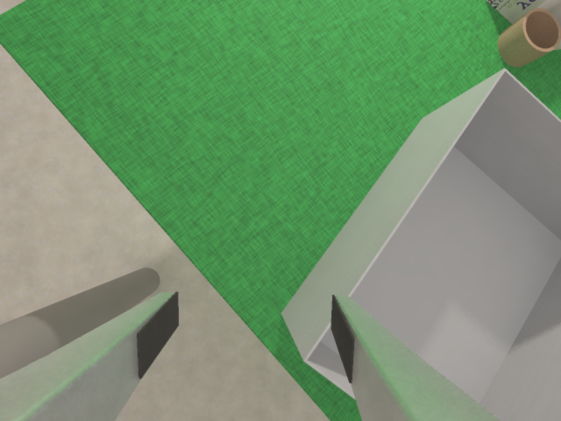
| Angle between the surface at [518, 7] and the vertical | 0° |
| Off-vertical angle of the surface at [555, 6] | 0° |
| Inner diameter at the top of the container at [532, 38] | 5.1 centimetres |
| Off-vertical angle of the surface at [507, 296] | 90° |
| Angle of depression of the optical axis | 80° |
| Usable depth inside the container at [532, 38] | 3.2 centimetres |
